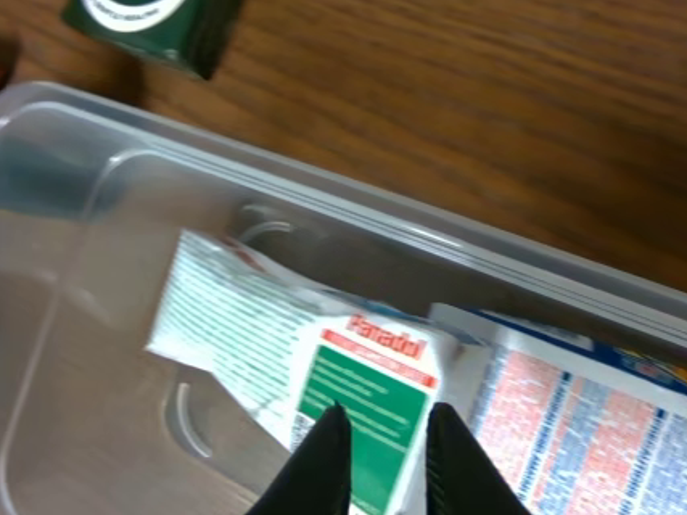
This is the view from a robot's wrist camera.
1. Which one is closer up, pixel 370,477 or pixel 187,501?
pixel 370,477
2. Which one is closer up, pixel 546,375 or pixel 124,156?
pixel 546,375
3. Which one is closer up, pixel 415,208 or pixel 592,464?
pixel 592,464
